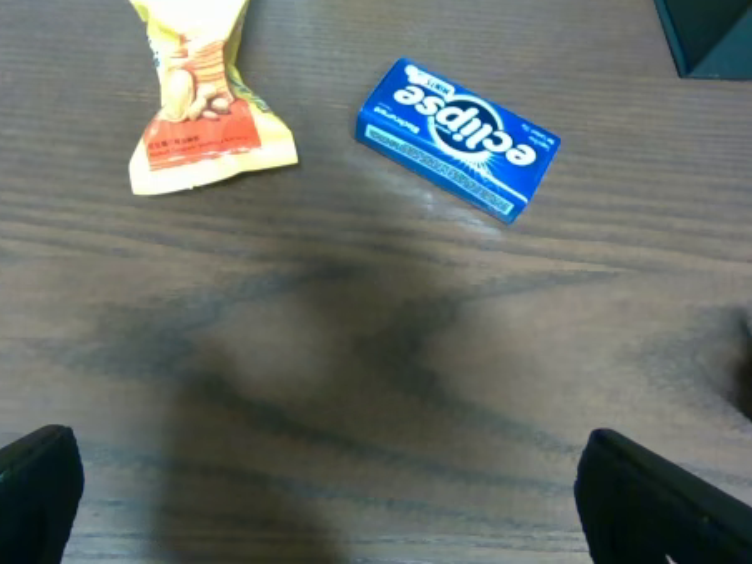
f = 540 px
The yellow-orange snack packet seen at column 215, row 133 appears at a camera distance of 210 millimeters.
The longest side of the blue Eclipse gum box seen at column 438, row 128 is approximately 76 millimeters.
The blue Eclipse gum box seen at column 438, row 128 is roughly 38 millimeters across.
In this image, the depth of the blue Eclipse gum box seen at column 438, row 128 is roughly 215 millimeters.
